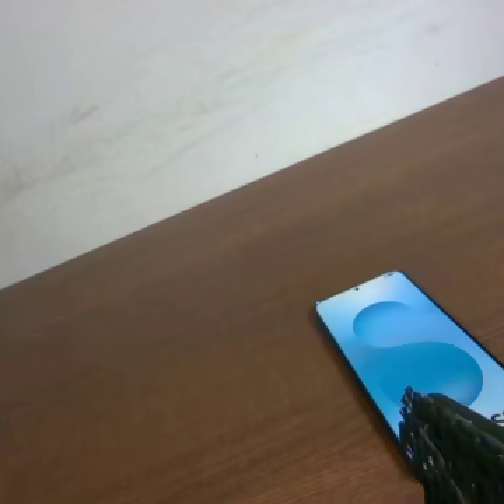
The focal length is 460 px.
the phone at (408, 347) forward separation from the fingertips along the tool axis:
168mm.
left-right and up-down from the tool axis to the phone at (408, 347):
Right by 131mm, down by 114mm.
